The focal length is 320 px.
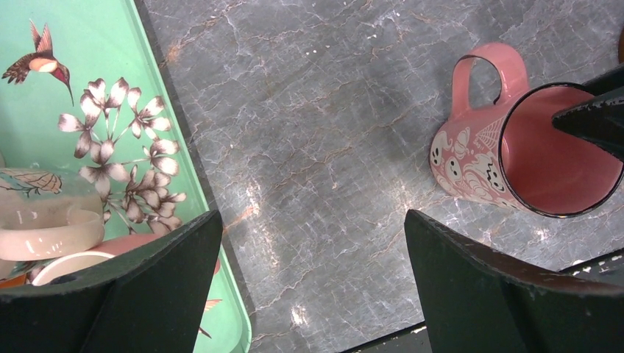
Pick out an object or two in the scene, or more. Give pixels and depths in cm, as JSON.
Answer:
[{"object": "cup", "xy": [530, 154], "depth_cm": 26.1}]

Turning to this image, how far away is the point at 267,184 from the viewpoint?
31.0cm

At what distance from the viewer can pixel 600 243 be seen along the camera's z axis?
327mm

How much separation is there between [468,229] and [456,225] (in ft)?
0.04

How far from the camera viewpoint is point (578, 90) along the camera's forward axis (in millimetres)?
200

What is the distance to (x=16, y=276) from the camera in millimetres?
215

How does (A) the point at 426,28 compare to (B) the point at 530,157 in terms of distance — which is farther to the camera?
(A) the point at 426,28

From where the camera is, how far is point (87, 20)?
0.963 feet

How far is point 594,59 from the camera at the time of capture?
32.0 cm

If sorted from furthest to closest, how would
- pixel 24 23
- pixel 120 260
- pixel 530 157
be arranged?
pixel 24 23
pixel 530 157
pixel 120 260

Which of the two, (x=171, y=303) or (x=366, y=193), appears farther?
(x=366, y=193)

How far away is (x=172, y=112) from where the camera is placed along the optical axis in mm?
291

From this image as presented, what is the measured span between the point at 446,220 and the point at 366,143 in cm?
11.3

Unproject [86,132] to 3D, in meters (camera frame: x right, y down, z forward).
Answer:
(-0.217, -0.043, 0.296)

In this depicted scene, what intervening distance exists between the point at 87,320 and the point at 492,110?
0.24 meters

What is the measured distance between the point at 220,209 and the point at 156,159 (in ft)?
0.25

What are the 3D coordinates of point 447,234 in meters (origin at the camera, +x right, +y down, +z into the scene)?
(0.044, 0.019, 0.107)

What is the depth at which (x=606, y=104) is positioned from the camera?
6.70 inches
